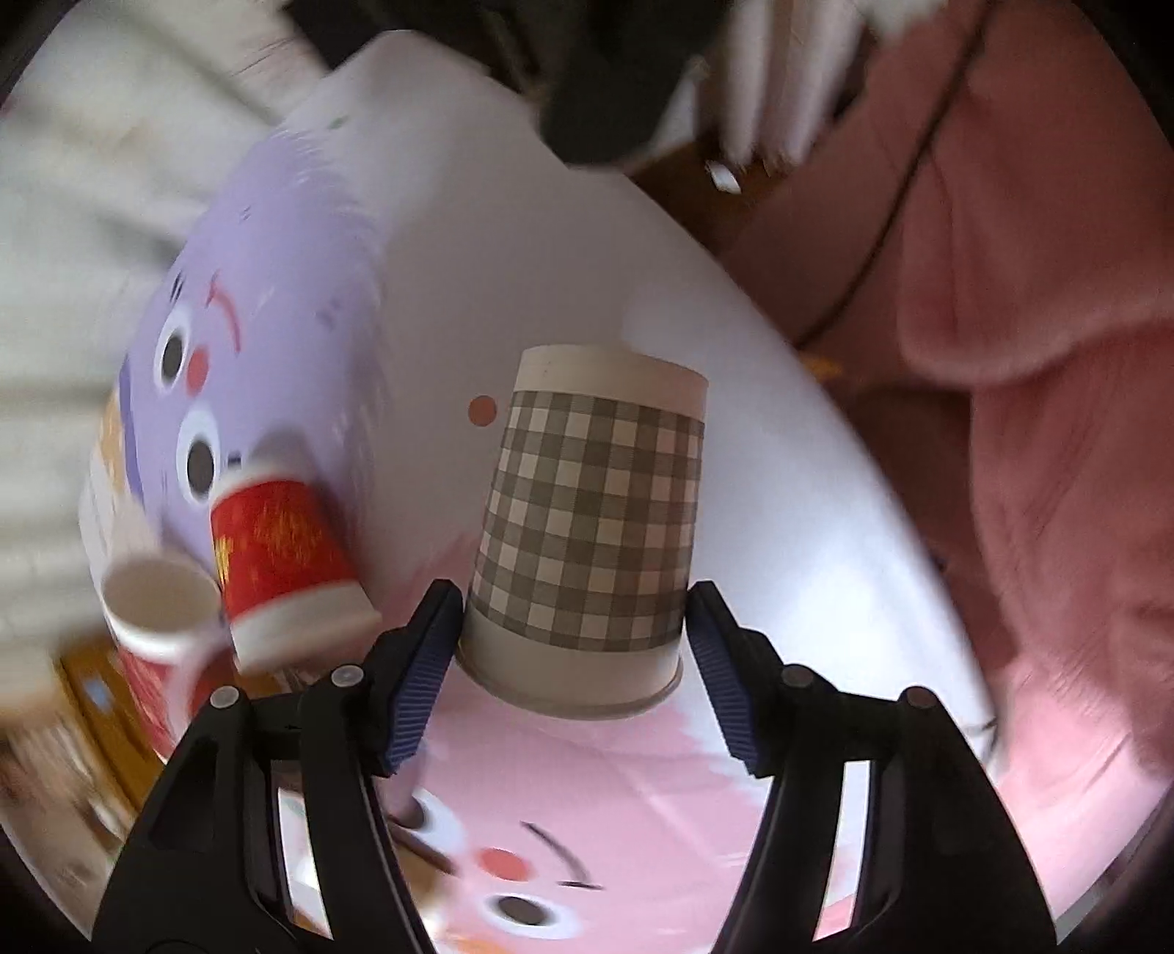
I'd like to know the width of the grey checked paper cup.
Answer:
approx. 50 mm
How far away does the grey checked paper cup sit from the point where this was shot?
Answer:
approx. 92 mm
